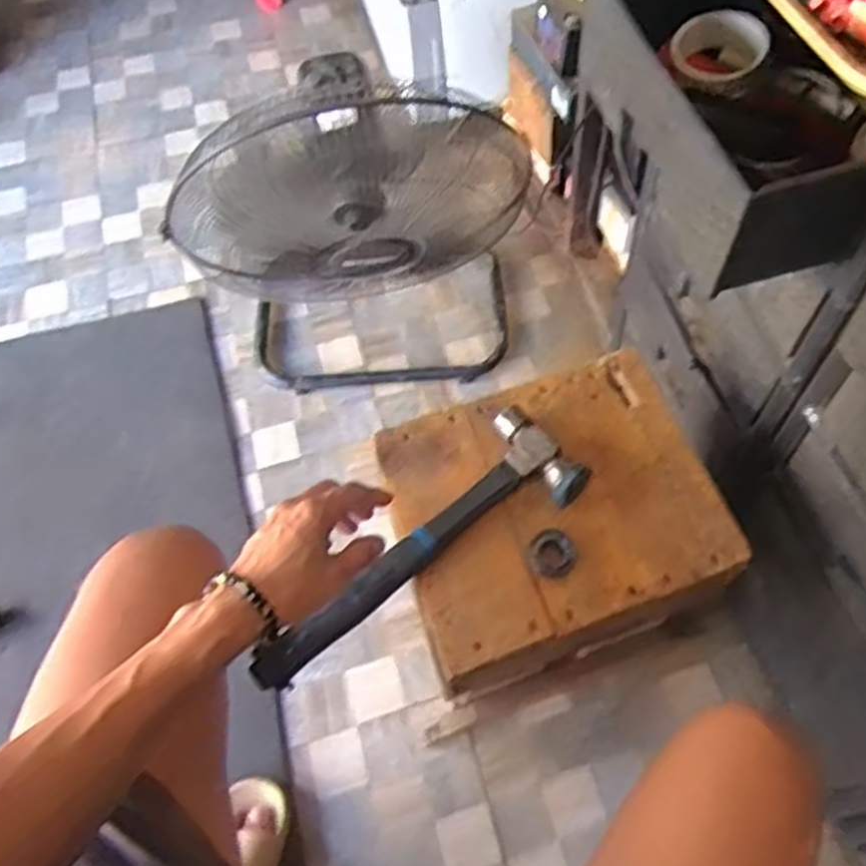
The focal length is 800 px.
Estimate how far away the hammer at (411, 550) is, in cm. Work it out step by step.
Opposite edges: (274, 691), (543, 432)
Real size across the view ≈ 34.2 cm
Size in the image = √((543 - 274)² + (691 - 432)²) = 373 px
Distance = focal length × real size / size in the image = 800 × 34.2 / 373 = 73.4 cm
